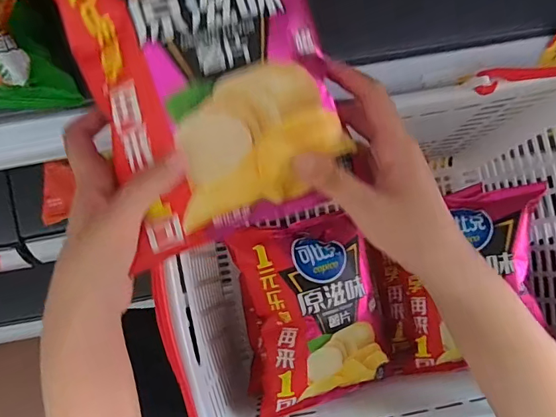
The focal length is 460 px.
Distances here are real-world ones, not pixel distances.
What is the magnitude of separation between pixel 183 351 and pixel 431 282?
212 millimetres

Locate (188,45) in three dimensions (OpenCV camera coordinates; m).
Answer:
(-0.046, -0.082, 0.253)

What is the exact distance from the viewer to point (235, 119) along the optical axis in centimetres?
26.3

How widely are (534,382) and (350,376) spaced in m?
0.212

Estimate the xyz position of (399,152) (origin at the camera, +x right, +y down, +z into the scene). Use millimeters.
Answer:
(72, -31, 280)

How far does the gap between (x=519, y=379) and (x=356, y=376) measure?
20.8cm

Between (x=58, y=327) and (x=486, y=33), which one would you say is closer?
(x=58, y=327)

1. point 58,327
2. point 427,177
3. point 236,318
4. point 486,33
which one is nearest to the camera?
point 58,327

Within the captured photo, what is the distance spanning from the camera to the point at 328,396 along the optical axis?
18.58 inches

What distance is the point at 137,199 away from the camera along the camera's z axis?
0.849ft

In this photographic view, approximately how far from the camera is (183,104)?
25.5 cm

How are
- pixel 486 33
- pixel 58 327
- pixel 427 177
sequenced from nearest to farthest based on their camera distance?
1. pixel 58 327
2. pixel 427 177
3. pixel 486 33

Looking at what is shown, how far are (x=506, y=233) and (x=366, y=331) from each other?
17.4 cm

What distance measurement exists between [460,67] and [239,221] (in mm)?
273

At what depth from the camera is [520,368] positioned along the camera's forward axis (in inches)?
11.26

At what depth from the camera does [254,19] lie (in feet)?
0.856

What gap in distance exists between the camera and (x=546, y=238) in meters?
0.535

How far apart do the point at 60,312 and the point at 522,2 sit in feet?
1.448

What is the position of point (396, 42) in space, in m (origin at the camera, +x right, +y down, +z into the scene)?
(0.109, -0.147, 0.450)

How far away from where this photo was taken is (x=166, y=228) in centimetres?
27.2

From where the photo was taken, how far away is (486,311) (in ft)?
0.924
